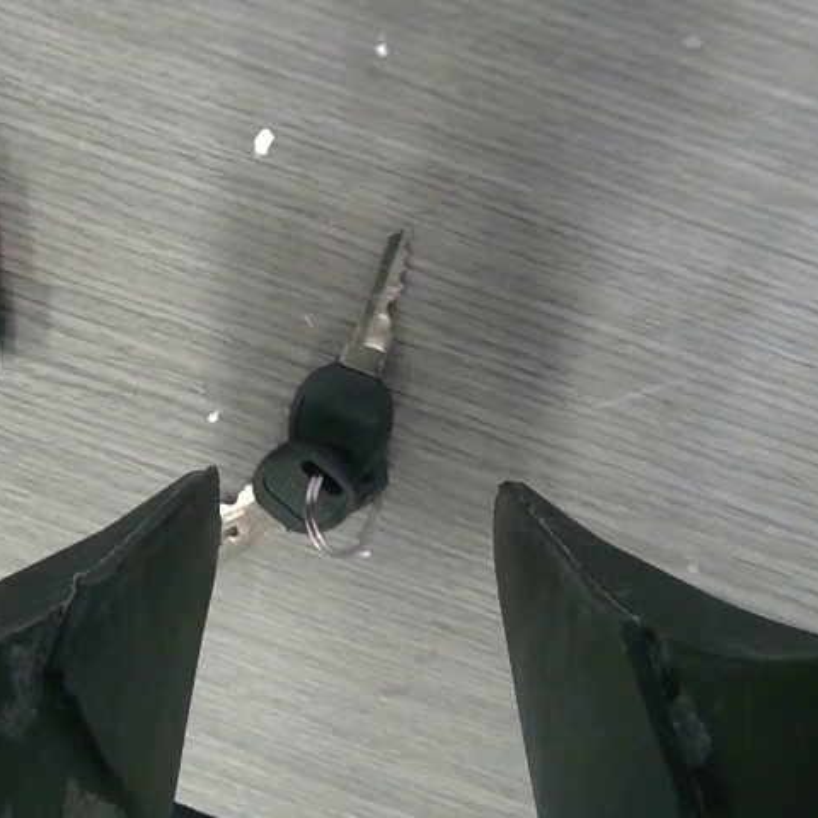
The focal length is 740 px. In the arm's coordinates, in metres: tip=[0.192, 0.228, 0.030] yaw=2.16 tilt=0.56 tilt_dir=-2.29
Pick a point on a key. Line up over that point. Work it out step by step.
Key: at (339, 435)
Going straight down, the gripper lands at: (354, 479)
Error right in the image ≈ -0.004 m
Error up in the image ≈ 0.008 m
Image right, in the arm's axes = (cos(yaw), sin(yaw)) = (cos(2.16), sin(2.16)) = (-0.556, 0.831)
Image up, in the arm's axes = (-sin(yaw), cos(yaw)) = (-0.831, -0.556)
Move = error right × image right + error up × image up = -0.004 × (-0.556, 0.831) + 0.008 × (-0.831, -0.556) = (-0.004, -0.008) m
Target = tip + move = (0.192, 0.228) + (-0.004, -0.008) = (0.188, 0.220) m
Length of the move = √((-0.004)² + (-0.008)²) = 0.009 m
Lined up to begin with (within 0.02 m)? 0.009 < 0.02, so yes
